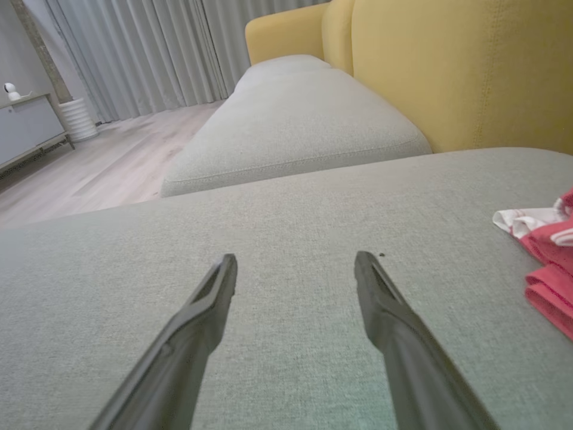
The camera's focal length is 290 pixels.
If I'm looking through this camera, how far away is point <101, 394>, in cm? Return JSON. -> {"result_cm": 16.4}
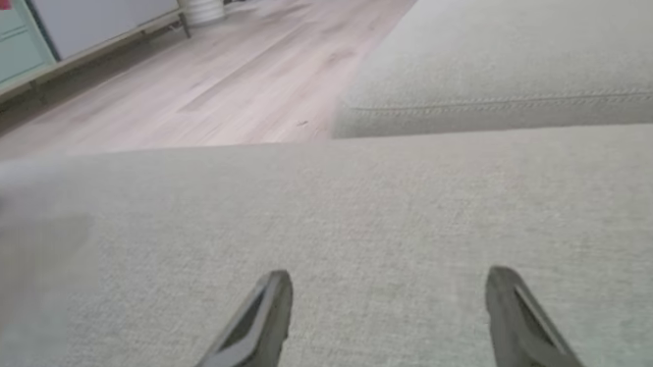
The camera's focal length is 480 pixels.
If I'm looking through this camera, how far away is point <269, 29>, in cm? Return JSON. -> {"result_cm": 282.1}
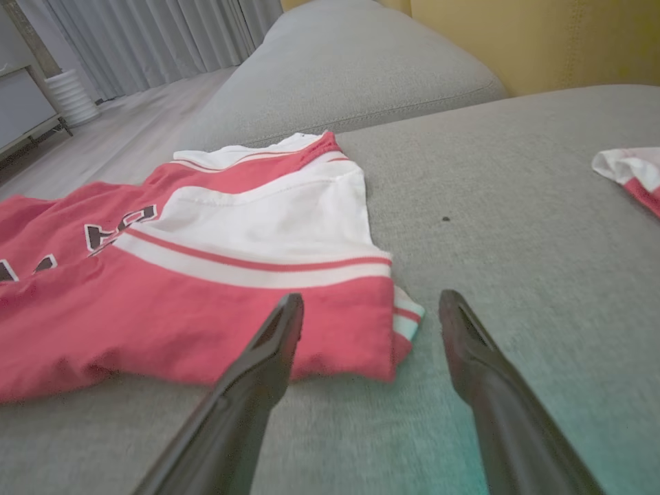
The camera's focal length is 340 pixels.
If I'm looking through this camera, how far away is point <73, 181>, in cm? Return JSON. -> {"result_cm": 178.3}
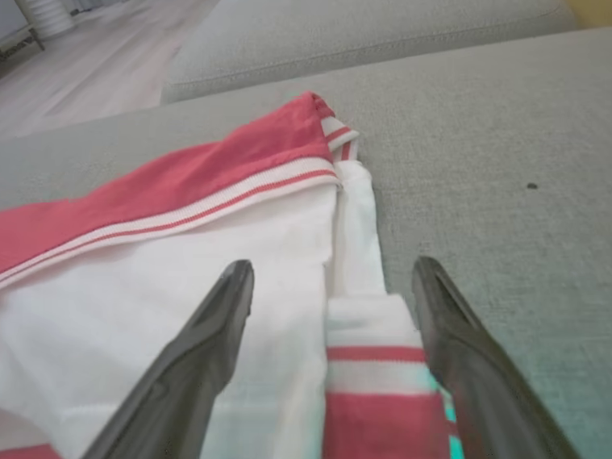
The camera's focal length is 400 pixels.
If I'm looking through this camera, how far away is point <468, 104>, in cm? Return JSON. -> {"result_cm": 23.3}
